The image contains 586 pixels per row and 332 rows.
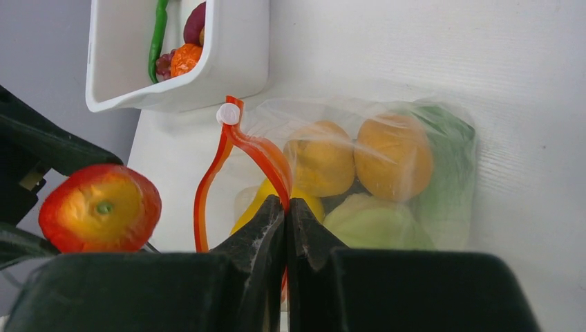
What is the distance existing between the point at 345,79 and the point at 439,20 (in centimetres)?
12.4

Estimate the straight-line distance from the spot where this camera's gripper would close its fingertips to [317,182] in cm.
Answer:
9.2

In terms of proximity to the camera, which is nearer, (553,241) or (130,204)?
(130,204)

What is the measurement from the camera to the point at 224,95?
0.463 m

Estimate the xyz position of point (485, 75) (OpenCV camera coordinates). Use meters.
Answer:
(0.203, -0.093, 0.307)

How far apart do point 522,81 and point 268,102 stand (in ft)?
1.007

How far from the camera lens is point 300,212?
0.118 m

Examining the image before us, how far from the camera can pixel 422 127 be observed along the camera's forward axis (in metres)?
0.329

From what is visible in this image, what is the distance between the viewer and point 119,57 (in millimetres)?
531

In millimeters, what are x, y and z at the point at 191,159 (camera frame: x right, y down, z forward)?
(-186, -10, 559)

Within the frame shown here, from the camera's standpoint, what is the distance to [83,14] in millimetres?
581

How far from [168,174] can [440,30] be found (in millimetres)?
522

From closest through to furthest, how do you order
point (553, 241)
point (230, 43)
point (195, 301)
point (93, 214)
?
point (195, 301)
point (93, 214)
point (553, 241)
point (230, 43)

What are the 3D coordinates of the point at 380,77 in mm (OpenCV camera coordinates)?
(112, -108, 370)

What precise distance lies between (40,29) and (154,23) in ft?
0.636

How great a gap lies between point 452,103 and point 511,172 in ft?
0.297

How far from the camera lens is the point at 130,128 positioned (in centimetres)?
69.5

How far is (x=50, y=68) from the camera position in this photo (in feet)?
1.837

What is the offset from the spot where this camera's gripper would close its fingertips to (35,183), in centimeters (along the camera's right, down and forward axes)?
(-18.8, -0.4, 7.0)

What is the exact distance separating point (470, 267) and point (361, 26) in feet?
1.347

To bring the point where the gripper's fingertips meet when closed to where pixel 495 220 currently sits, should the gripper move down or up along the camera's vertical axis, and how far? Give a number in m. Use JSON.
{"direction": "down", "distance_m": 0.037}

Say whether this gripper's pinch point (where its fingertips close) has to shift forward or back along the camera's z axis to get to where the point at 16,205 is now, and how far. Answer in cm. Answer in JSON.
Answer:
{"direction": "forward", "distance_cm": 5.5}

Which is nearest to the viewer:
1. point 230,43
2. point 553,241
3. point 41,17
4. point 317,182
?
point 317,182

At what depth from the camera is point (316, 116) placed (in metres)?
0.397

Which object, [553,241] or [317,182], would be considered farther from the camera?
[553,241]

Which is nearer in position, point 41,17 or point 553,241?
point 553,241

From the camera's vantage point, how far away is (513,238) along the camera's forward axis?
28.4cm
